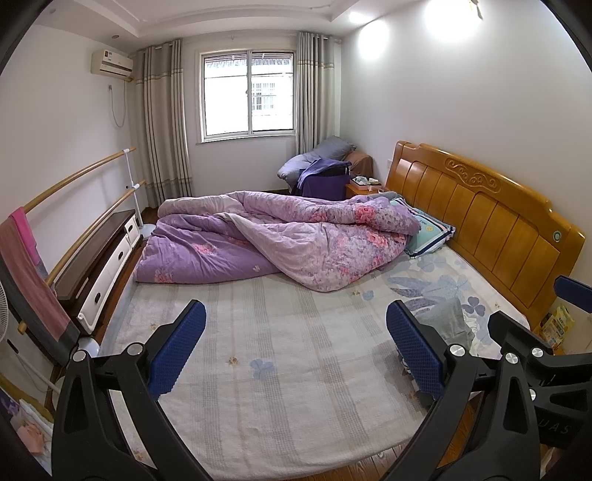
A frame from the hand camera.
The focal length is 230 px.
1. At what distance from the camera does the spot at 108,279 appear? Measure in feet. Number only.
4.7
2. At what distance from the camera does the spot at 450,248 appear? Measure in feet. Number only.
4.1
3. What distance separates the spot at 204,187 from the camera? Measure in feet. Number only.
10.1
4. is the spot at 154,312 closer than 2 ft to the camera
No
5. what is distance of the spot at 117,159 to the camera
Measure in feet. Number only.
6.6
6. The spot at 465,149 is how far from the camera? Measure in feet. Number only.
3.8
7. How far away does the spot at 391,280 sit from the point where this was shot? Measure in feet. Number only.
3.6
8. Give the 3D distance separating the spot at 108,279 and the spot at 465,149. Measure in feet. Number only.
9.6
